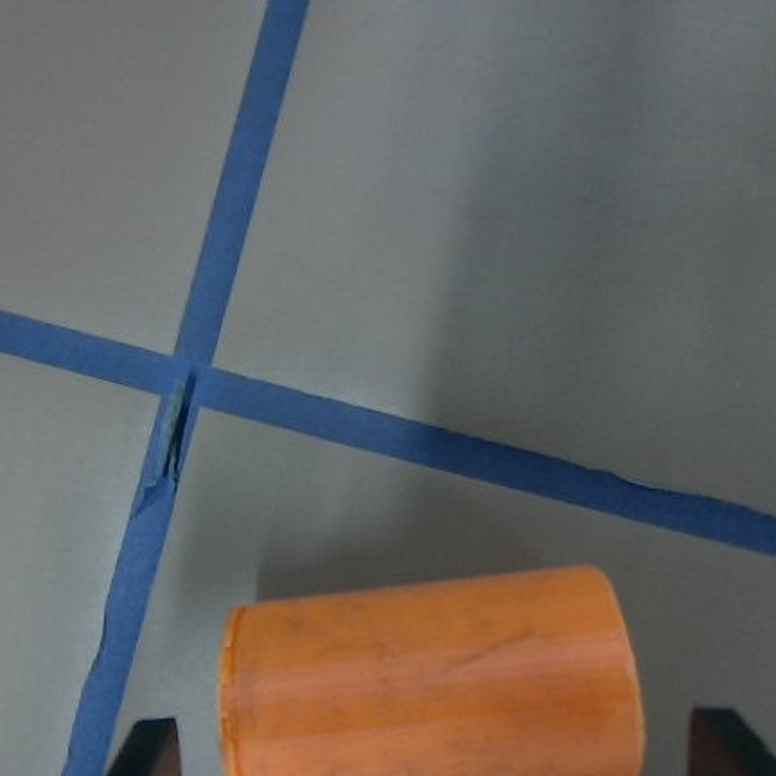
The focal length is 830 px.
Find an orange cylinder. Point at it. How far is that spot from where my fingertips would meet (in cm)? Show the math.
Where the fingertips would meet: at (426, 733), depth ≈ 16.0 cm
Orange cylinder: at (475, 690), depth ≈ 16.1 cm
Forward = object depth - fingertip depth = 16.1 - 16.0 = 0.1 cm
Right of the fingertips ≈ 0.9 cm
Down from the fingertips ≈ -0.8 cm
Distance = √(forward² + right² + down²) = √(0.1² + 0.9² + (-0.8)²) = 1.2 cm
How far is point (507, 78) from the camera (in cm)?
20.3
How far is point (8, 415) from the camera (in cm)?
20.6
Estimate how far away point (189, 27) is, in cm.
20.6
